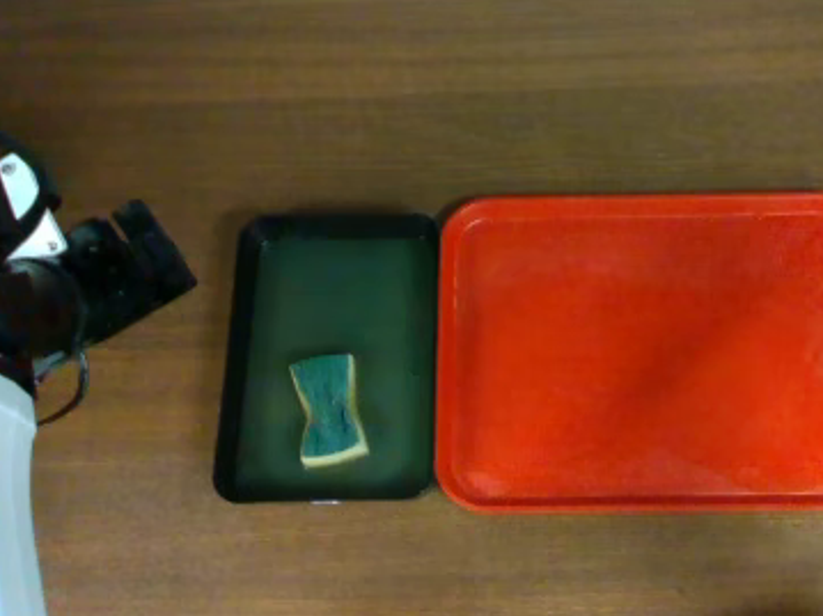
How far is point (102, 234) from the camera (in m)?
0.64
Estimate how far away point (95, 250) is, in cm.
63.6
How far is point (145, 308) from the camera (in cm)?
64.0
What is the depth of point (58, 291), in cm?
58.2
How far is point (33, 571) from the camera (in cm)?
45.1
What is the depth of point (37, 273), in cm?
57.7
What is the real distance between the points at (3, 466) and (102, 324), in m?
0.20
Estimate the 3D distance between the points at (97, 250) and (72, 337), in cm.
6.1
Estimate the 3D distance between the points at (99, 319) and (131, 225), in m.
0.07
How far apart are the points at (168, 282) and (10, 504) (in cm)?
23.2
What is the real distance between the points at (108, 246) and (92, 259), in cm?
1.3
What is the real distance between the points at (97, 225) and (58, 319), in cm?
8.2
